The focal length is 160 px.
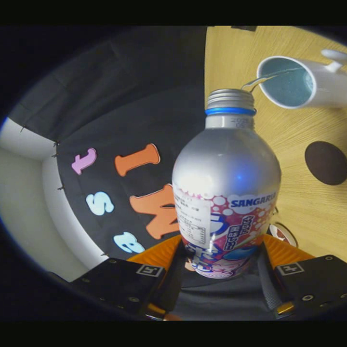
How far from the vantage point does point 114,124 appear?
2.819 feet

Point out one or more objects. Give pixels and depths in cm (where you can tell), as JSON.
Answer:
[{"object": "thin stream", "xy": [261, 80]}, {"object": "cup", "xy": [308, 82]}, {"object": "bottle", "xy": [224, 193], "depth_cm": 6.6}]

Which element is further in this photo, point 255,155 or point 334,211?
point 334,211

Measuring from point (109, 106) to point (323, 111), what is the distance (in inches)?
39.74

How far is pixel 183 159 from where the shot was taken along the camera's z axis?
8.2cm

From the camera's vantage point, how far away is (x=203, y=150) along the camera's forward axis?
74 mm

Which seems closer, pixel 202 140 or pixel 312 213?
pixel 202 140

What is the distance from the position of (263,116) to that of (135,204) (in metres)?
0.785

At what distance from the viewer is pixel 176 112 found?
0.807 metres

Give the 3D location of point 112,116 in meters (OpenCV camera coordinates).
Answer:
(-0.391, -0.394, 0.859)

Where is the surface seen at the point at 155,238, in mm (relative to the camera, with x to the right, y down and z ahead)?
(-122, 426, 845)

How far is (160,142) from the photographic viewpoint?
2.702ft

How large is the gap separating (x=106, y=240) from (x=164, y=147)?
76.8 cm

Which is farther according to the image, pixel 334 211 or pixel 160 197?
pixel 160 197

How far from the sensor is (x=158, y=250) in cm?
10.7

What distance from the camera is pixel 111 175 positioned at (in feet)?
2.856

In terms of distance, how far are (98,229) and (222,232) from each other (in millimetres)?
1048

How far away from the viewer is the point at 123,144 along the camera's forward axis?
855 mm
